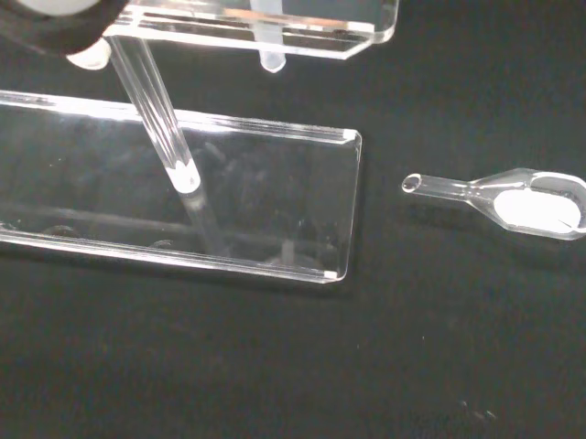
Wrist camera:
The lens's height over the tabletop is 0.30 m.
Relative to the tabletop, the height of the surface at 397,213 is 0.00 m.
